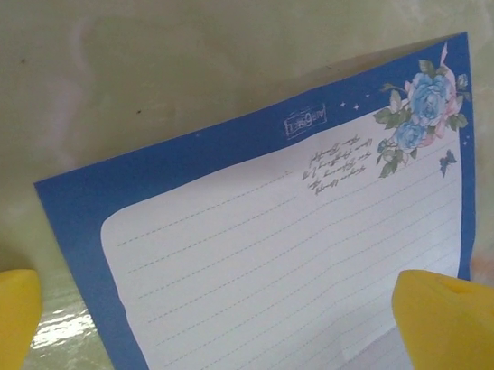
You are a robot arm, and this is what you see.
lateral offset of the letter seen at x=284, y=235 from the gripper fingers?
A: 0.024 metres right
B: 0.024 metres left
Answer: A: 0.024 metres right
Project the fingertip-to-letter vector onto the approach axis: how long is it?
A: 0.007 metres
B: 0.028 metres
C: 0.056 metres
D: 0.014 metres
Answer: B: 0.028 metres
